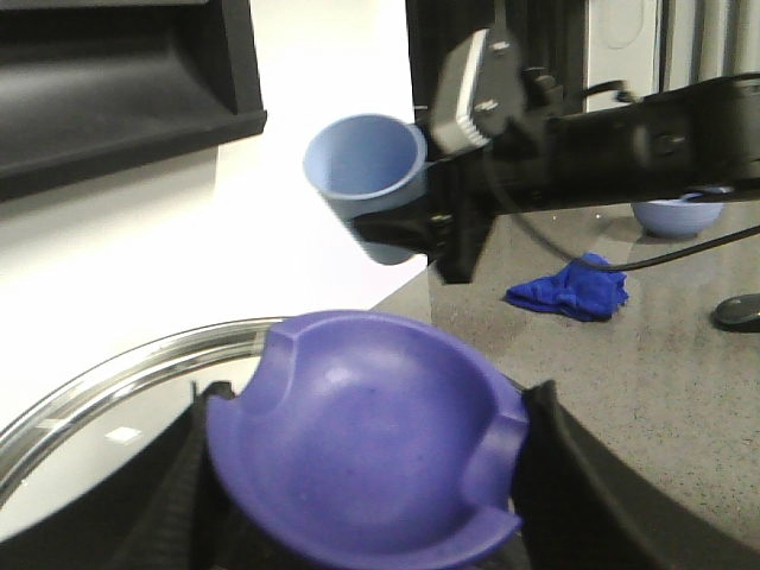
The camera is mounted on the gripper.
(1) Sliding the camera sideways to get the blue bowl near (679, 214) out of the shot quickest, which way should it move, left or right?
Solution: left
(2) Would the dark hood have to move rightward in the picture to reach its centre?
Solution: yes
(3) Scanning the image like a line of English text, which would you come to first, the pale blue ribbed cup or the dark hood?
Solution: the dark hood
